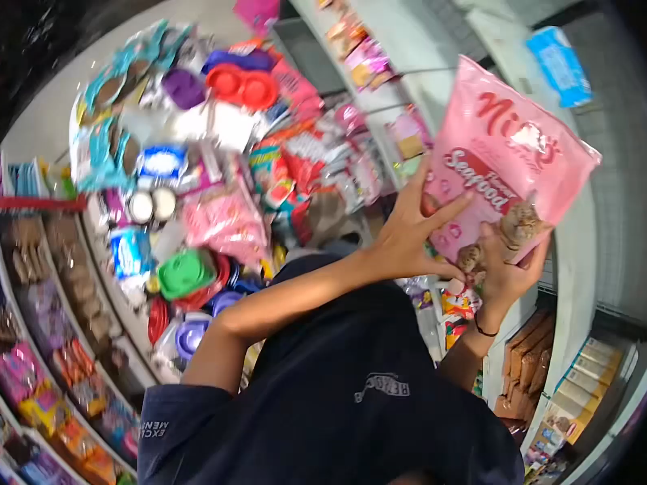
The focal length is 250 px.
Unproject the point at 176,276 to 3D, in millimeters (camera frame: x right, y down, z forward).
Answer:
(-462, 110, 684)

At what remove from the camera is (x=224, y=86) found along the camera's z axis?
73.9 centimetres

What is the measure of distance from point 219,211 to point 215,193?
0.254ft

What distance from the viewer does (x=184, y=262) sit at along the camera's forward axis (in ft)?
2.29

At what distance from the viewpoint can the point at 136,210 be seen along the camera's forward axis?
73.2 cm

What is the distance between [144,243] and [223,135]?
50.1cm

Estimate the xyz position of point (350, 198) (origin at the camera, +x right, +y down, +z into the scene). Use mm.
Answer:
(140, -221, 1239)

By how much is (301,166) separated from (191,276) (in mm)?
633

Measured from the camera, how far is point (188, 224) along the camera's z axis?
2.664 ft

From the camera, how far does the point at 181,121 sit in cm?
66.8

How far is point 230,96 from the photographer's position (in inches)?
30.52

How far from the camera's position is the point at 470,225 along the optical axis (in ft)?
0.88

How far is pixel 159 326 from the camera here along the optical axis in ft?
2.69

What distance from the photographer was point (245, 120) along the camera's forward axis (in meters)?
0.84

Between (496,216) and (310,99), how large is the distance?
2.917 ft

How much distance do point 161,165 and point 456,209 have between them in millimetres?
779

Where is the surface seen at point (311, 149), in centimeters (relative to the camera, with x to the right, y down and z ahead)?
(-4.8, -40.1, 102.5)
